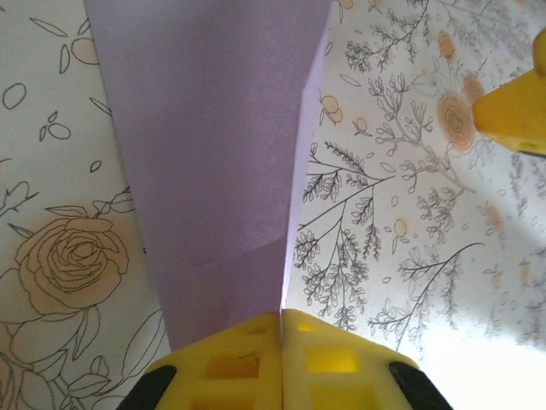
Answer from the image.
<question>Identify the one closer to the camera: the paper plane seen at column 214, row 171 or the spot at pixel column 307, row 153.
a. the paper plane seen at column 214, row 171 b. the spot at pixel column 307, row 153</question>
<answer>a.</answer>
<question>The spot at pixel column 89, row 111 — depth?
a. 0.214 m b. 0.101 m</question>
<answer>b.</answer>
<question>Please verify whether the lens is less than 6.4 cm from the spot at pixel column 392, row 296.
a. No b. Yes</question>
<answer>a.</answer>
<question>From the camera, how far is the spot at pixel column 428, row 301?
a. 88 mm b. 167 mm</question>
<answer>b.</answer>
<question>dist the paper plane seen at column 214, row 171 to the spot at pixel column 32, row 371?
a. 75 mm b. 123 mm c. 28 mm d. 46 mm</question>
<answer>a.</answer>
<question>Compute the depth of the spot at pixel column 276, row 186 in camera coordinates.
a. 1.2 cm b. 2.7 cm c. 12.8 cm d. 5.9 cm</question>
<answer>c.</answer>
